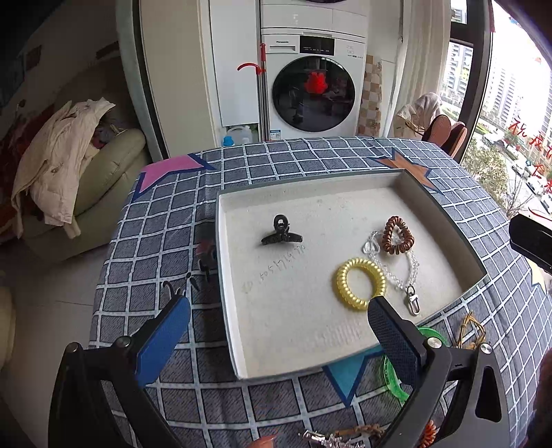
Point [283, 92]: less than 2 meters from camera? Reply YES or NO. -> YES
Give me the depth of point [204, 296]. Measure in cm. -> Somewhere near 20.1 centimeters.
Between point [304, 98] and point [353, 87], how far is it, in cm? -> About 31.2 centimeters, straight-line.
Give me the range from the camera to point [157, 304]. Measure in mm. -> About 195 millimeters.
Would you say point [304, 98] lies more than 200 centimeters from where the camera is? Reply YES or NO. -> NO
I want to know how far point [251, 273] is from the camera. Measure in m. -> It's roughly 0.215 meters from the lens.
